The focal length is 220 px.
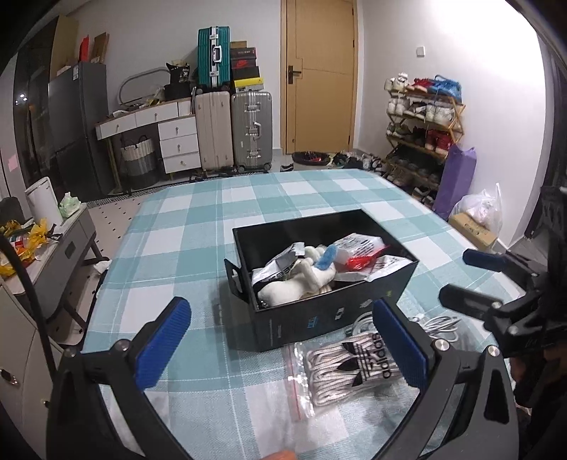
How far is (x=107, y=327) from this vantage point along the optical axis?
0.623ft

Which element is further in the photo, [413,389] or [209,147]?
[209,147]

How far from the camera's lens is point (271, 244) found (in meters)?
0.267

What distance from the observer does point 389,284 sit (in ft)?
0.644

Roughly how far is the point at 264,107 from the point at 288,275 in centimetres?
177.4

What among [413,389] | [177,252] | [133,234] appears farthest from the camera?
[133,234]

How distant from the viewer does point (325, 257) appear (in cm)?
23.6

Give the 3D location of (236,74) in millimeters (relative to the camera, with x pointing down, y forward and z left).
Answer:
(-1399, 1477, 392)

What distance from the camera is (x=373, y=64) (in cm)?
172.1

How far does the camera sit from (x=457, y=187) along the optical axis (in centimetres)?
105.1

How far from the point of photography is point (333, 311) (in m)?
0.186

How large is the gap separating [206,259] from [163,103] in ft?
5.835

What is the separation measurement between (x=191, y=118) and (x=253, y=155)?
0.650m

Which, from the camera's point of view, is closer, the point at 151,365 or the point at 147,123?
the point at 151,365

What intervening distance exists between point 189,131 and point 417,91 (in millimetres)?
1844

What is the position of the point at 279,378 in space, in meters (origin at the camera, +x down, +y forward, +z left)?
(0.133, 0.171, 0.003)

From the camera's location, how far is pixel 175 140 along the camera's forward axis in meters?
1.581

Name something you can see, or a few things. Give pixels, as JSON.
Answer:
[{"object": "wall", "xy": [496, 116]}]
